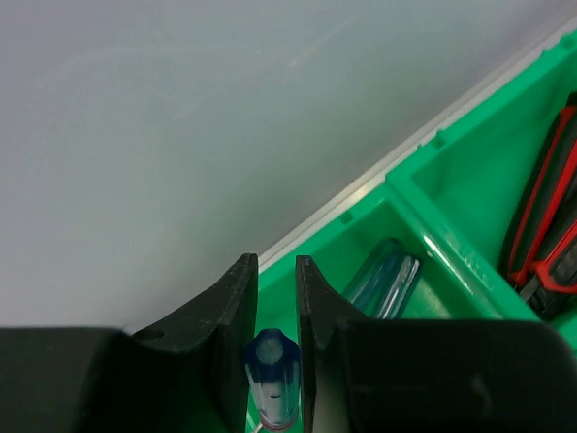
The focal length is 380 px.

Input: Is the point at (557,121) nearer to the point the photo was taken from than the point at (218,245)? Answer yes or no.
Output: yes
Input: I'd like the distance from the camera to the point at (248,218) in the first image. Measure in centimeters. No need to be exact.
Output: The depth is 30 cm.
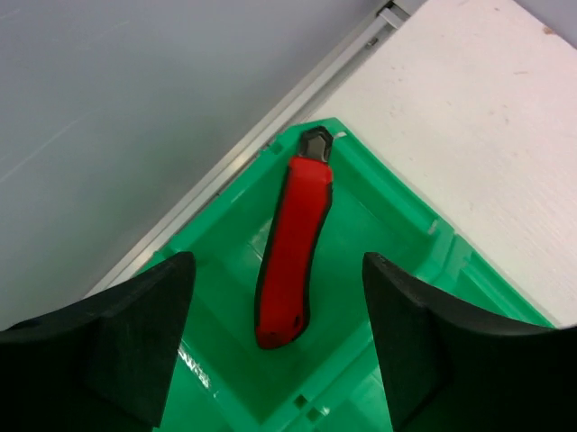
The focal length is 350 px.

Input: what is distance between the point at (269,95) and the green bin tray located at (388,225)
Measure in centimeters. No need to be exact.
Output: About 15 cm apart.
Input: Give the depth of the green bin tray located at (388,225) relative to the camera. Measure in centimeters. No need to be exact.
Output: Maybe 27 cm.
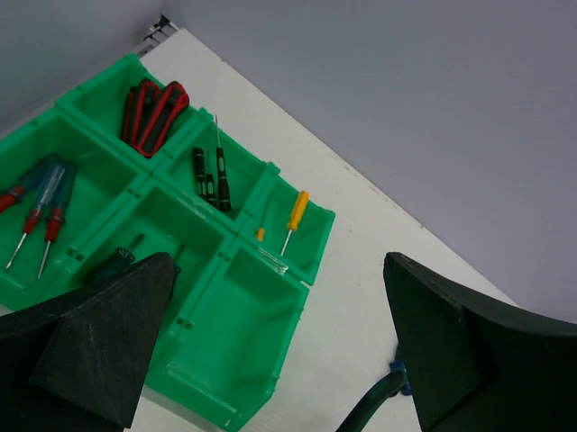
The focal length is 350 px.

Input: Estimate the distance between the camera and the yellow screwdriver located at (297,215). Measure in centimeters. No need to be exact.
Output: 54 cm or so.
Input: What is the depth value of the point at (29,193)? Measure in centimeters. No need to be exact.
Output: That's 38 cm.
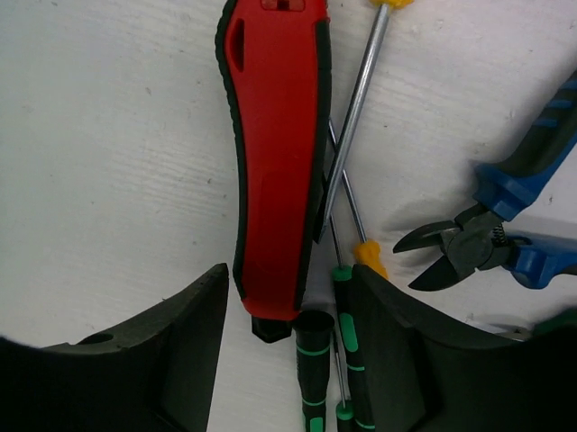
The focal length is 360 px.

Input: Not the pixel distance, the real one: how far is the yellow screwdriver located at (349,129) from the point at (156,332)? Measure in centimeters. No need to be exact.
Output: It comes to 10 cm.
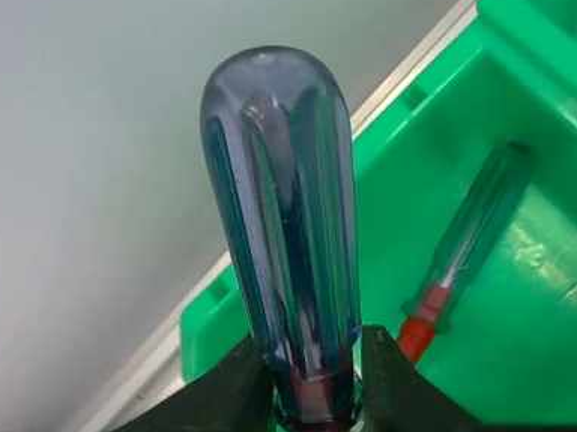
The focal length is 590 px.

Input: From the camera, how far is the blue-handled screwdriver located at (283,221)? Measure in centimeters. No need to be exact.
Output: I'd say 9 cm.
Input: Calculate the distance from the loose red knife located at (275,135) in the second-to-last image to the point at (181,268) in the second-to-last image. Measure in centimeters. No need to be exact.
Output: They're about 8 cm apart.
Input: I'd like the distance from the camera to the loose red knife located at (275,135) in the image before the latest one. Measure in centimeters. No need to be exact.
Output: The loose red knife located at (275,135) in the image before the latest one sits about 13 cm away.
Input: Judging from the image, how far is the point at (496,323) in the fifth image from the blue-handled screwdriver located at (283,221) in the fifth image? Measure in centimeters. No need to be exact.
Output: They're about 17 cm apart.
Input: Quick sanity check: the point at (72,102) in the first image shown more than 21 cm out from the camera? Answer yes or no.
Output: no
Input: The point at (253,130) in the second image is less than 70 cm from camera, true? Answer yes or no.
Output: yes
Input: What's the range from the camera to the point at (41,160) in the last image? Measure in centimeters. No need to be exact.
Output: 21 cm or so.
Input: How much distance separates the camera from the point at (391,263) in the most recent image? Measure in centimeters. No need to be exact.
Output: It's 24 cm away.
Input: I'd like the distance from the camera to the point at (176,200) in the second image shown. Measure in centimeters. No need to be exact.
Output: About 32 cm.
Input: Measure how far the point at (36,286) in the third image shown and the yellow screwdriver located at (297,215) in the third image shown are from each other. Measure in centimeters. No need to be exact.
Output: Around 34 cm.
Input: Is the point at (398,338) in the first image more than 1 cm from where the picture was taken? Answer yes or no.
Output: yes
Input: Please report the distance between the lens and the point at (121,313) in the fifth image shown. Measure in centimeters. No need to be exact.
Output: The depth is 30 cm.
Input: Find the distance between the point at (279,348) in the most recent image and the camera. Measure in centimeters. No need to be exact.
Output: It's about 11 cm away.
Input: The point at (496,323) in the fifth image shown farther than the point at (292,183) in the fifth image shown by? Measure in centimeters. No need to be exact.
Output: Depth difference is 14 cm.
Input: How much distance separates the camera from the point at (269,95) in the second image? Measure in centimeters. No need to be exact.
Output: Depth: 30 cm.
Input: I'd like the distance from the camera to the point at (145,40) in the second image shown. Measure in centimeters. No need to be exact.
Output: It's about 17 cm away.
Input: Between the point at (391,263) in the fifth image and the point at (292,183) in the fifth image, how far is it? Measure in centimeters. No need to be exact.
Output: Around 16 cm.
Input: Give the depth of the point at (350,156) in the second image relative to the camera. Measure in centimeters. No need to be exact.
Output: Looks like 24 cm.
